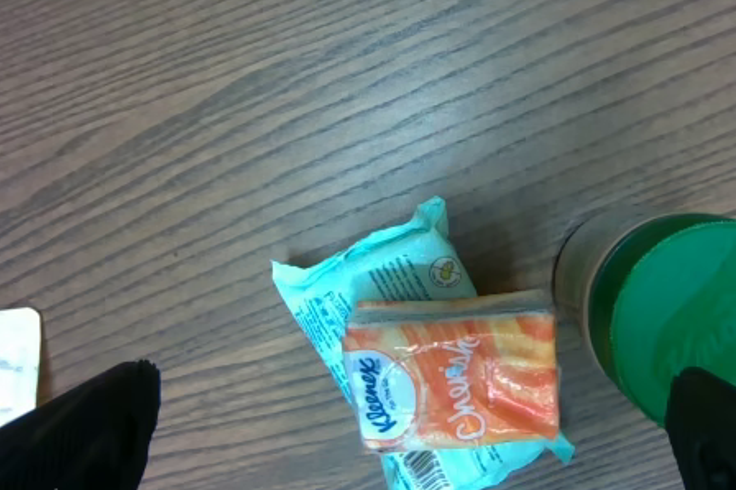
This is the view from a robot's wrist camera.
Please estimate how far the orange packet seen at (447, 357) lies ahead of the gripper tips along its pointing axis. Roughly is fine. Answer in a sentence.
=> That'd be 3in.
Quick one: depth of the pale teal packet seen at (400, 265)? Roughly is fine. Tell me briefly.
=> Looks like 8in.
Are my fingertips within 6in of the green cap seen at (725, 305)? (yes/no)
=> yes
aligned with the pale teal packet seen at (400, 265) within 0.78in? (yes/no)
=> no
